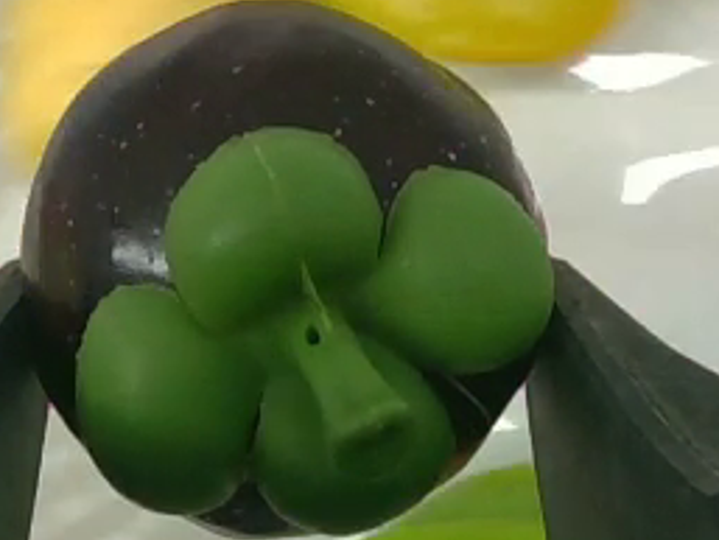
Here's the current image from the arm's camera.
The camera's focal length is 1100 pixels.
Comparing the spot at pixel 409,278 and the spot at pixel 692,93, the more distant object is the spot at pixel 692,93.
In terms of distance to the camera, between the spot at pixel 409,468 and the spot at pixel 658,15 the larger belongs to the spot at pixel 658,15.
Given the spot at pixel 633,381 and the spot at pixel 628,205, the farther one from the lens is the spot at pixel 628,205.
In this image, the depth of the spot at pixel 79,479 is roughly 29 cm.
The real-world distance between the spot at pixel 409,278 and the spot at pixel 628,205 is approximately 17 cm.
